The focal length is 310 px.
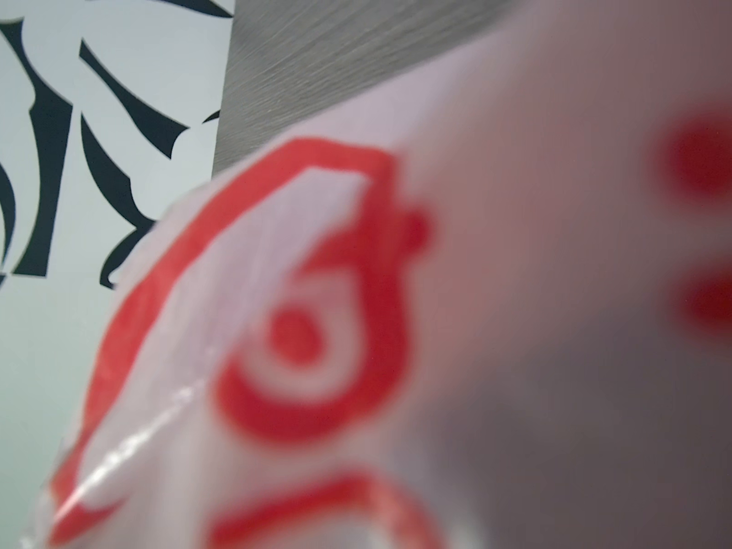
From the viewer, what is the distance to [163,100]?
0.33m

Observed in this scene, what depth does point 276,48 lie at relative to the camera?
24.9cm

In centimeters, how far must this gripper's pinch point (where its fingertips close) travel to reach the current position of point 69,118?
39.9

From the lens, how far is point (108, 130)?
0.30m

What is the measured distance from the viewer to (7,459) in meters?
0.28

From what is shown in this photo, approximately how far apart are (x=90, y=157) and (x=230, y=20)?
21.7cm

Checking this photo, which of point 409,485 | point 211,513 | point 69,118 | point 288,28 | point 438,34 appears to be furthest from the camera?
point 69,118

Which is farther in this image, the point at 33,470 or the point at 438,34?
the point at 33,470

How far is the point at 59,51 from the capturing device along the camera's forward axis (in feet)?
0.88

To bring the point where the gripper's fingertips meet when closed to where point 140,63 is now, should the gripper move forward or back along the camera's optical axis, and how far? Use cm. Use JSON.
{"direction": "forward", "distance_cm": 21.6}

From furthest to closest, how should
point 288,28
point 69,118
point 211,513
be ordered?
point 69,118, point 288,28, point 211,513

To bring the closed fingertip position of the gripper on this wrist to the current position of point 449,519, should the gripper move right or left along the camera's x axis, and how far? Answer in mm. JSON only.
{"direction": "right", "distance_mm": 27}

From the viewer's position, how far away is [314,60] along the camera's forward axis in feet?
0.68

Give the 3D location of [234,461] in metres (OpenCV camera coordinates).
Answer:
(-0.034, 0.046, 0.077)

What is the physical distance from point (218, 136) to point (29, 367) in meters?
0.30

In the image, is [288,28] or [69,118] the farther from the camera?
[69,118]

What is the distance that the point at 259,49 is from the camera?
27.2cm

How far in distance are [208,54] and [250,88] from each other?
126 millimetres

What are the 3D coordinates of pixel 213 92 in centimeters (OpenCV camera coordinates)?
(-18.5, -20.5, 35.5)

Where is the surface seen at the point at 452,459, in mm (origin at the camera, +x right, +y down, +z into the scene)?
(21, 44, 80)

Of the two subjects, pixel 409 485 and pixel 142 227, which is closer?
pixel 409 485

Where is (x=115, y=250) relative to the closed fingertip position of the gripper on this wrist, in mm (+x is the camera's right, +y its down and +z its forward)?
(-278, -77, 230)

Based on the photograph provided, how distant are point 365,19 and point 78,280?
366mm

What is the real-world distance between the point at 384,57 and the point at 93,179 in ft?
1.09

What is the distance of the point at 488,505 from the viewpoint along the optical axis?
0.243 feet

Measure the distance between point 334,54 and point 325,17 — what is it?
0.03 meters

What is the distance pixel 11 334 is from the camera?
27.1 centimetres
